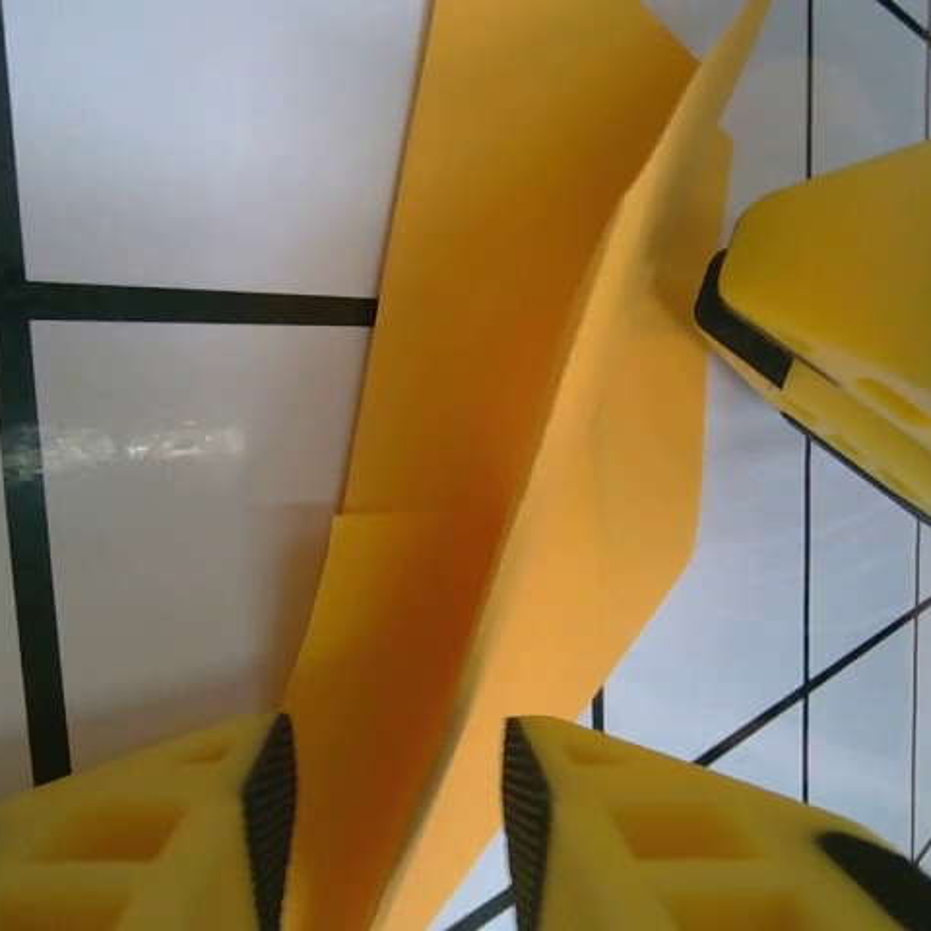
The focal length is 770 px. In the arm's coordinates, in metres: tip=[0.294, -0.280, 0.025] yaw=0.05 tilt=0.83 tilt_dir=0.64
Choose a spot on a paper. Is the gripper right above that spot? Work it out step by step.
Paper: pixel (547, 447)
Spot straight below the gripper: (325, 717)
Error right in the picture ~ 0.033 m
Error up in the picture ~ 0.037 m
Picture right, in the arm's axes = (cos(yaw), sin(yaw)) = (cos(0.05), sin(0.05)) = (0.999, 0.050)
Picture up, in the arm's axes = (-sin(yaw), cos(yaw)) = (-0.050, 0.999)
Move = error right * picture right + error up * picture up = 0.033 * (0.999, 0.050) + 0.037 * (-0.050, 0.999) = (0.031, 0.039) m
New position = tip + move = (0.294, -0.280) + (0.031, 0.039) = (0.325, -0.241) m
Distance to move = sqrt(0.031**2 + 0.039**2) = 0.050 m
Lined up (within 0.02 m)? 0.050 >= 0.02, so no
